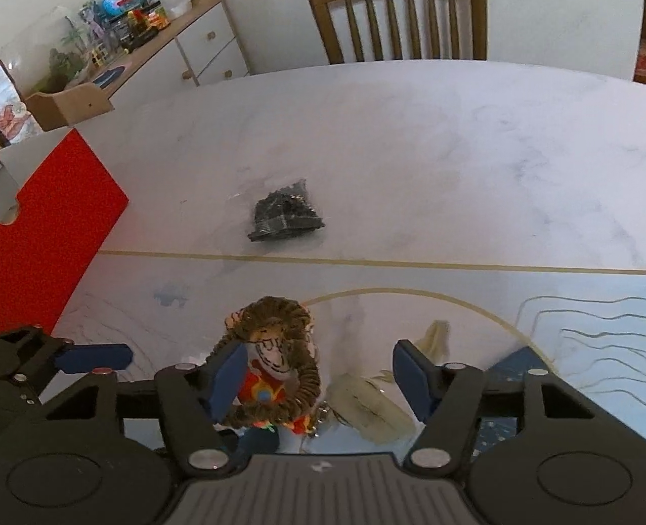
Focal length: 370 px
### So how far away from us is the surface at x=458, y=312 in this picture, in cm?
21.9cm.

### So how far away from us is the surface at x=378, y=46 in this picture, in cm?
89.9cm.

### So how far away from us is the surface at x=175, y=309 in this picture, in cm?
27.1cm.

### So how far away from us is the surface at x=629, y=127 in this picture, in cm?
27.0cm.

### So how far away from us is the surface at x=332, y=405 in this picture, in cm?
20.0cm.

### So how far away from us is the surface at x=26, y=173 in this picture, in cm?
40.2cm.

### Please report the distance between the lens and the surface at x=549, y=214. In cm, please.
24.1cm.

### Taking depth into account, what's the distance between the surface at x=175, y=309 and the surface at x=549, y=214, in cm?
29.0cm.

